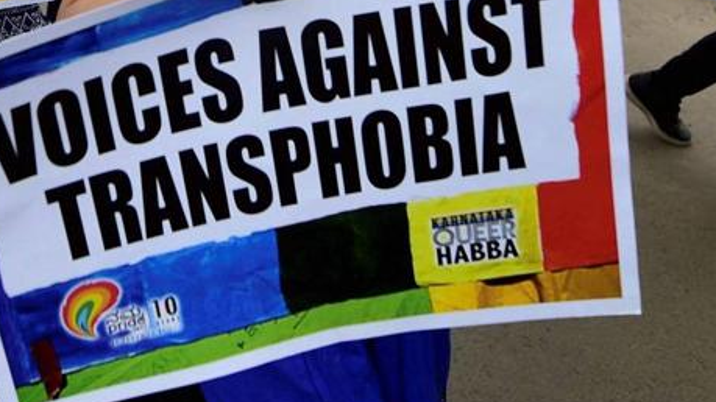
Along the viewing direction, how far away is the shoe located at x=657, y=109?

About 3.43 meters

